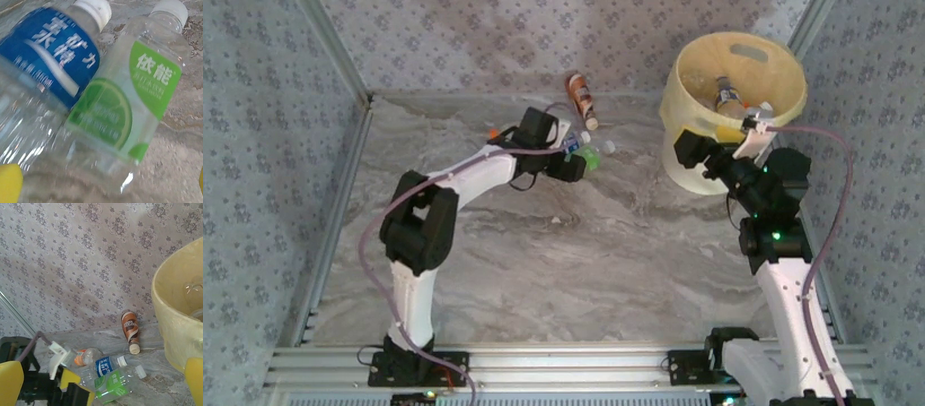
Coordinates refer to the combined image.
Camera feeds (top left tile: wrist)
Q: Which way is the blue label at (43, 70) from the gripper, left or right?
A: Left.
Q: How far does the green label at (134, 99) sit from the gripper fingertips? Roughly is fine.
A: 5cm.
